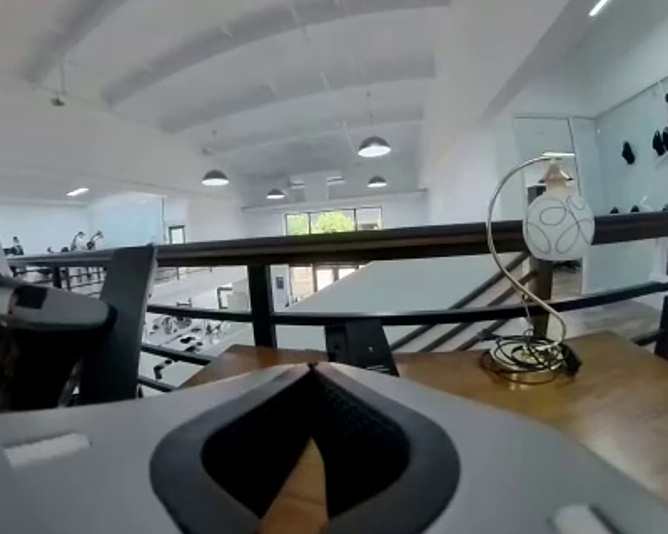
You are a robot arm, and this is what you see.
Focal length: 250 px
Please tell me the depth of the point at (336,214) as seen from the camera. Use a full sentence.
Along the camera's viewing axis, the point at (336,214) is 269.0 inches out.
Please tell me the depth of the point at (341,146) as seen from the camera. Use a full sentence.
Along the camera's viewing axis, the point at (341,146) is 228.3 inches out.
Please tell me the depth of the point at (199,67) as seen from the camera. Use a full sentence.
Along the camera's viewing axis, the point at (199,67) is 123.3 inches out.
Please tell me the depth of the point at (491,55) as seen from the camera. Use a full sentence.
Along the camera's viewing axis, the point at (491,55) is 75.4 inches out.
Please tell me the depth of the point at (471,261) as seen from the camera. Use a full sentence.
Along the camera's viewing axis, the point at (471,261) is 86.9 inches out.
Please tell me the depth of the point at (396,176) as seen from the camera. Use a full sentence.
Along the camera's viewing axis, the point at (396,176) is 255.9 inches out.
